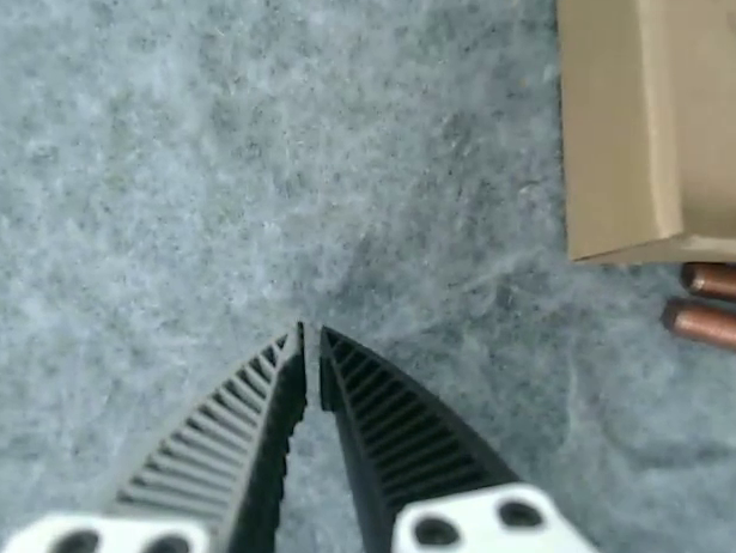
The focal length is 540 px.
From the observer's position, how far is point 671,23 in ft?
0.53

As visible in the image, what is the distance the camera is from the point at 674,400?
154 mm

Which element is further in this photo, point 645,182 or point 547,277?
point 547,277

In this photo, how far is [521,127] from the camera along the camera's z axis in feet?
0.51

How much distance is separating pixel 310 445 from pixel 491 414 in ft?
0.17

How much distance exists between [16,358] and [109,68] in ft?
0.27

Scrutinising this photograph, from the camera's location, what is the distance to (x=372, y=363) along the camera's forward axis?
116 mm

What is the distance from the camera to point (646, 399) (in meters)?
0.15

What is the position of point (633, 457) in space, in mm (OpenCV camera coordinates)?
(74, 51, 152)

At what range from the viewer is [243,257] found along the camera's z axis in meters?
0.15

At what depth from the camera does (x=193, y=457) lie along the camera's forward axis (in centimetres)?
8.8

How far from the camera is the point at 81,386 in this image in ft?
0.47

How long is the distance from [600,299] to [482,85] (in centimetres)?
7.0

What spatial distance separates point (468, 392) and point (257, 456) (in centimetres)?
7.7

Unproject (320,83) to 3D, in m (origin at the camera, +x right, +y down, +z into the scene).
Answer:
(-0.014, -0.055, 0.154)

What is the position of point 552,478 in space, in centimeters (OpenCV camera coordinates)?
(5.1, 5.6, 15.0)

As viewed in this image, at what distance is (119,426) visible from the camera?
0.14 meters

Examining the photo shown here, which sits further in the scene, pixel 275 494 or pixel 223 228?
pixel 223 228

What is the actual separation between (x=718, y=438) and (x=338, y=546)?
111 mm

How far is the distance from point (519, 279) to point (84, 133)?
0.417ft

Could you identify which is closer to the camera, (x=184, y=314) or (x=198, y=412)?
(x=198, y=412)
